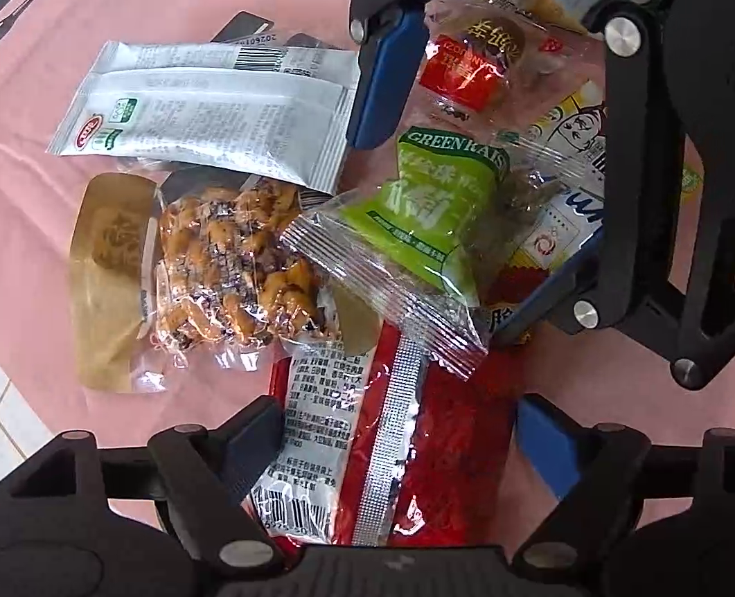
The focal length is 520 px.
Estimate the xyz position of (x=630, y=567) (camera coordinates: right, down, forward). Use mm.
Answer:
(33, 35, 53)

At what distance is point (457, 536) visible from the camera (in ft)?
0.454

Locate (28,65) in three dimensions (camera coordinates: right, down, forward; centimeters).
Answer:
(-21.6, -14.3, 25.0)

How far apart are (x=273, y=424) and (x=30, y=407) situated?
0.436 ft

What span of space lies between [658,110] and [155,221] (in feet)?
0.565

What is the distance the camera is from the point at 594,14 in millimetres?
74

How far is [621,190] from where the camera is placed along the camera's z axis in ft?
0.288

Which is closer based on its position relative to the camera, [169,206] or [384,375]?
[384,375]

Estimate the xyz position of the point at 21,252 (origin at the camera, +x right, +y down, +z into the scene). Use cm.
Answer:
(-17.1, -2.1, 21.2)

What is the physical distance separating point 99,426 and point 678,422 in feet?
0.721

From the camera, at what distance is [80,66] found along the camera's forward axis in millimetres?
241

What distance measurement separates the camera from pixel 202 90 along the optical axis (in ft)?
0.611

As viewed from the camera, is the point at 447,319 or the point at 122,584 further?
the point at 447,319

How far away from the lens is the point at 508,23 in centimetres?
17.6

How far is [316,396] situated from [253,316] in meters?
0.032

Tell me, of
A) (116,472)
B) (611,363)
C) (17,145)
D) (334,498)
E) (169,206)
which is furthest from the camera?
(17,145)

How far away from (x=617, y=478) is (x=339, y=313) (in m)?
0.100

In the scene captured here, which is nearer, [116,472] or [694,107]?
[694,107]

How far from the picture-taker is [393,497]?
0.139 m

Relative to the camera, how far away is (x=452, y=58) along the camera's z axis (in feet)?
0.561

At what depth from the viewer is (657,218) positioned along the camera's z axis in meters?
0.090

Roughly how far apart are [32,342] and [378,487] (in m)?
0.168

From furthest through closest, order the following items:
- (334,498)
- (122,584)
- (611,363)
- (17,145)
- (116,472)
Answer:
1. (17,145)
2. (611,363)
3. (334,498)
4. (116,472)
5. (122,584)
